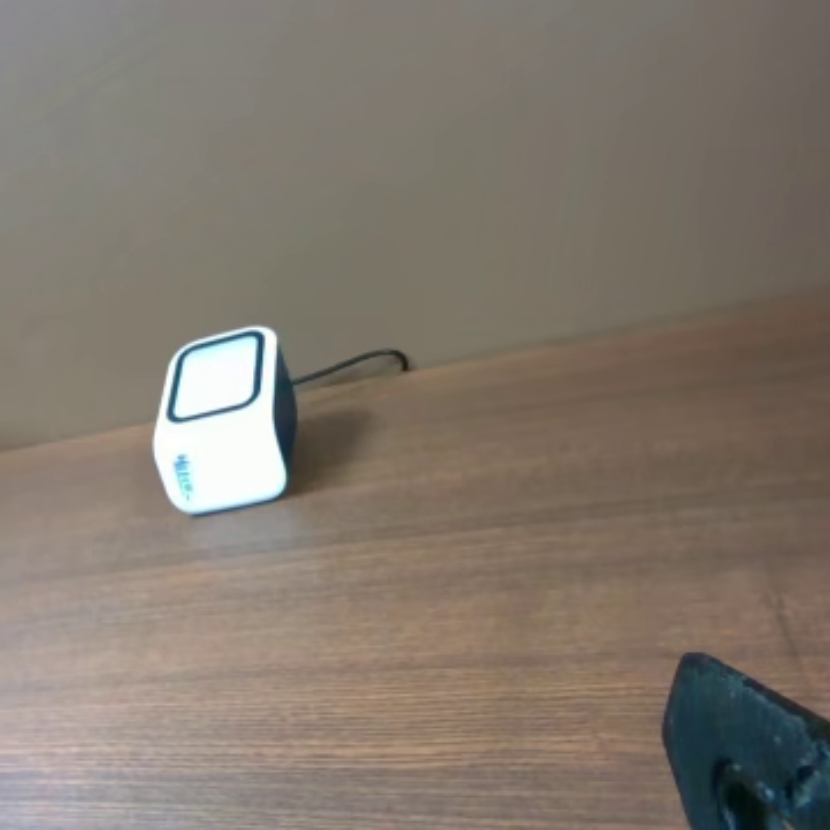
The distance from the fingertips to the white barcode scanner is 17 in.
